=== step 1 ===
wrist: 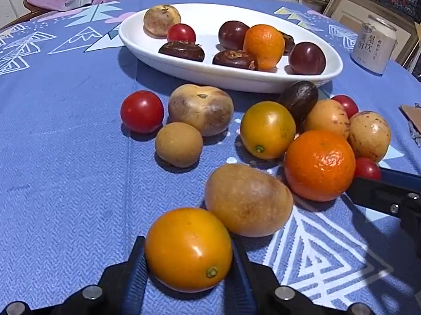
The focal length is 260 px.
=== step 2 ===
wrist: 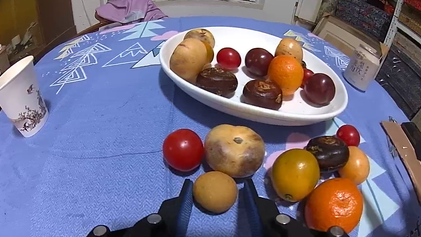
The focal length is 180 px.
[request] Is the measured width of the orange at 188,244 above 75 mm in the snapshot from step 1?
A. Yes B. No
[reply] B.
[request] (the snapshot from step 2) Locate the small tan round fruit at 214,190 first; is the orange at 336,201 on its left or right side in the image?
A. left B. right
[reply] B.
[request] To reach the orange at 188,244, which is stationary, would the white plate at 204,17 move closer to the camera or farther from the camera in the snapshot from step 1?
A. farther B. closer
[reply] B.
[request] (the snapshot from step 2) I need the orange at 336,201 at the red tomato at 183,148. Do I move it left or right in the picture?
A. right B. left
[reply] B.
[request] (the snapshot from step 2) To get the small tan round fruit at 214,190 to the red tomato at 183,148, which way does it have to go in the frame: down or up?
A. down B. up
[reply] B.
